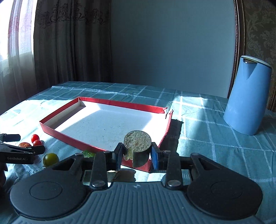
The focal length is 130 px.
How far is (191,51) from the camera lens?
892 millimetres

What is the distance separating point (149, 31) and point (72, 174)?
49.48 inches

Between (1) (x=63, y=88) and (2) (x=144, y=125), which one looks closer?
(2) (x=144, y=125)

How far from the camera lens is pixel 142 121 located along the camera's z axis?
35.5 cm

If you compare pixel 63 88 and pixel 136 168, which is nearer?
pixel 136 168

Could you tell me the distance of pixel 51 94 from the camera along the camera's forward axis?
576mm

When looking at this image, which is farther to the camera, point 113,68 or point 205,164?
point 113,68

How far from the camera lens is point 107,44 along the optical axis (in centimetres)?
127.2

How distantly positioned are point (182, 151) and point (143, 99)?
28.7cm

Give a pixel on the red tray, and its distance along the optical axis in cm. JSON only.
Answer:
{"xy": [105, 124], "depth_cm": 34.8}

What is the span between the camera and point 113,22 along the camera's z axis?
1151 millimetres

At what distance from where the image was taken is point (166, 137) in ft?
0.98

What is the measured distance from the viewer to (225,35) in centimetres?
66.3

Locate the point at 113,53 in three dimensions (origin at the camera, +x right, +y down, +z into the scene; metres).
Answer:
(-0.255, -0.683, 1.327)

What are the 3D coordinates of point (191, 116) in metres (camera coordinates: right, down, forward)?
(0.175, 0.005, 0.390)

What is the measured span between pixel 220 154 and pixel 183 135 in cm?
10.7

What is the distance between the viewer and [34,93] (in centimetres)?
78.6

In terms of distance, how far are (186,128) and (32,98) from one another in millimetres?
752
